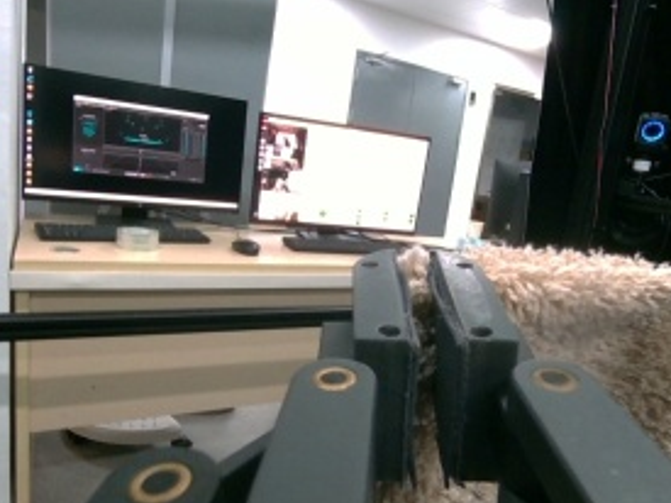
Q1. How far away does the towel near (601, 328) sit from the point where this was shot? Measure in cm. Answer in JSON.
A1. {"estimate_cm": 14.2}

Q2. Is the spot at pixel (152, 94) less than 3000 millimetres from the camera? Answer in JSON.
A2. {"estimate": true}

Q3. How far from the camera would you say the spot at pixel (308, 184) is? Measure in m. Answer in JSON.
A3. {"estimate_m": 1.798}

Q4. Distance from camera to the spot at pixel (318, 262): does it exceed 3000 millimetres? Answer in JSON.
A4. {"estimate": false}

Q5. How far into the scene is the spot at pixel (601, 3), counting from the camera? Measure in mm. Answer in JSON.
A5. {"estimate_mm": 1360}

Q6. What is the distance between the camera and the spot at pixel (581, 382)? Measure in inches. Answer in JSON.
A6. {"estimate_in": 2.6}

